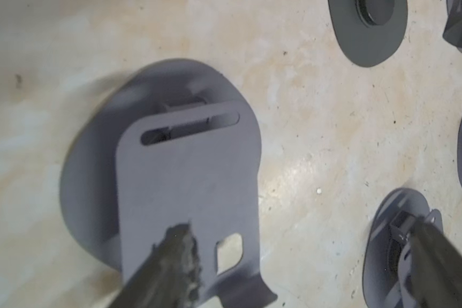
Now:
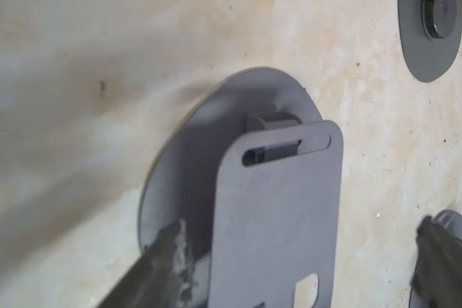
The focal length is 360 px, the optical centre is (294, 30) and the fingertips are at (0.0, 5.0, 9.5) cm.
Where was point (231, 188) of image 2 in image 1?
[132, 163]
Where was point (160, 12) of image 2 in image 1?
[70, 15]
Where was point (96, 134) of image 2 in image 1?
[15, 118]
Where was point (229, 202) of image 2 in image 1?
[132, 175]
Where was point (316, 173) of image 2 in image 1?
[225, 146]
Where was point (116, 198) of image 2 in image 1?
[38, 172]
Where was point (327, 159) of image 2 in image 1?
[236, 135]
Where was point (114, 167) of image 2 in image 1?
[34, 145]
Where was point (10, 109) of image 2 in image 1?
out of view
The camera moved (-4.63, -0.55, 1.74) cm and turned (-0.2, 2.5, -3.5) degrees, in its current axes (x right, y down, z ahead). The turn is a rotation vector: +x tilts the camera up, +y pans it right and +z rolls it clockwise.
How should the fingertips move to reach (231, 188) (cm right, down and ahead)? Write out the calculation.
In image 1: (132, 163)
Lens distortion: small
Without the rotation = (132, 163) rotated by (0.2, -2.5, 3.5) degrees = (105, 154)
Disparity in x = 105 − 231 = -126 px
Pixels from centre = 105 − 294 = -189 px
Depth = (focal length × move right − pixels from centre × move ahead) ÷ disparity = (360 × (-4.63) − (-189) × 1.74) ÷ (-126) = (-1666.8 − (-328.86)) ÷ (-126) = -1337.94 ÷ (-126) = 10.6 cm
Right of the camera ≈ -1.9 cm
Down from the camera ≈ 4.3 cm
From the fingertips = (right, down, depth) − fingertips = (-1.9, 4.3, 10.6) − (0.0, 5.0, 9.5) = (-1.9, -0.7, 1.1) cm
Is that point where the fingertips would close? maybe
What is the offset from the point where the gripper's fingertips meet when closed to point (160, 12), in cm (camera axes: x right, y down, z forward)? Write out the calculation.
In image 1: (70, 15)
Lens distortion: small
Without the rotation = (70, 15) rotated by (0.2, -2.5, 3.5) degrees = (49, -1)
Disparity in x = 49 − 160 = -111 px
Pixels from centre = 49 − 294 = -245 px
Depth = (focal length × move right − pixels from centre × move ahead) ÷ disparity = (360 × (-4.63) − (-245) × 1.74) ÷ (-111) = (-1666.8 − (-426.3)) ÷ (-111) = -1240.5 ÷ (-111) = 11.2 cm
Right of the camera = (x − centre x) × depth ÷ focal length = (160 − 294) × 11.2 ÷ 360 = -4.2 cm
Down from the camera = (y − centre y) × depth ÷ focal length = (12 − 30) × 11.2 ÷ 360 = -0.6 cm
From the fingertips = (right, down, depth) − fingertips = (-4.2, -0.6, 11.2) − (0.0, 5.0, 9.5) = (-4.2, -5.6, 1.7) cm
Is that point where the fingertips would close? no
